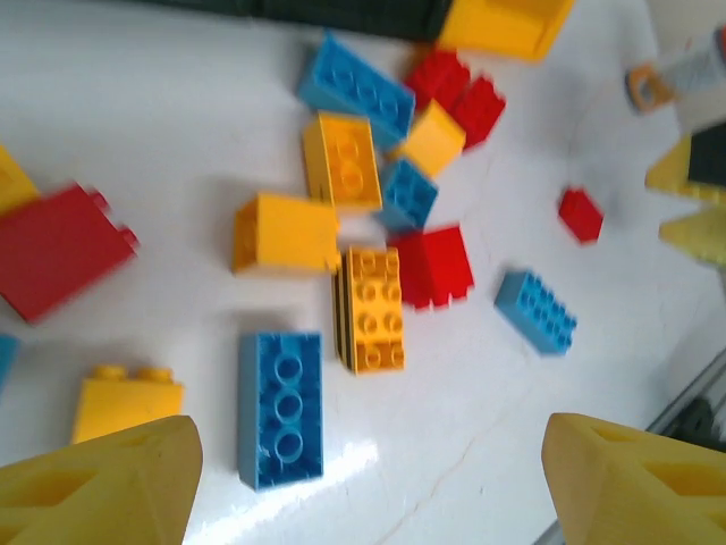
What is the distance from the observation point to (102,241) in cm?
15.3

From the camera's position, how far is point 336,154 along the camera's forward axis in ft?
0.754

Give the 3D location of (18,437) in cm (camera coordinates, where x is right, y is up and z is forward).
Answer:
(-12.2, -5.9, 15.6)

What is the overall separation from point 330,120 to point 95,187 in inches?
4.41

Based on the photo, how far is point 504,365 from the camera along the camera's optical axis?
309 mm

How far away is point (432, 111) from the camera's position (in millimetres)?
260

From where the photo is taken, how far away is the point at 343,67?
0.237 metres

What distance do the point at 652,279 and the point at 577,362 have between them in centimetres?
17.6

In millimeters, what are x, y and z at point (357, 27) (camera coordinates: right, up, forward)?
(-3, 132, 240)

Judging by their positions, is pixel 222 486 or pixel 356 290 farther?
pixel 356 290

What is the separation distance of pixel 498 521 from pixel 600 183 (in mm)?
320

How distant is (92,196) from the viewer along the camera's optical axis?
6.08 inches

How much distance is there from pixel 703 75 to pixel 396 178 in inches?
15.65

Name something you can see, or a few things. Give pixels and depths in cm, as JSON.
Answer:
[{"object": "blue brick", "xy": [280, 409], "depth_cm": 19.6}]

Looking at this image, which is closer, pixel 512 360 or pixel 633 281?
pixel 512 360

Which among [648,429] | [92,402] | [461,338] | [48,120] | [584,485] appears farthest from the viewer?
[648,429]

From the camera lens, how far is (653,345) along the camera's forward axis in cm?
44.2

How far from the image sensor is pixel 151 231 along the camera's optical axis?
0.629ft
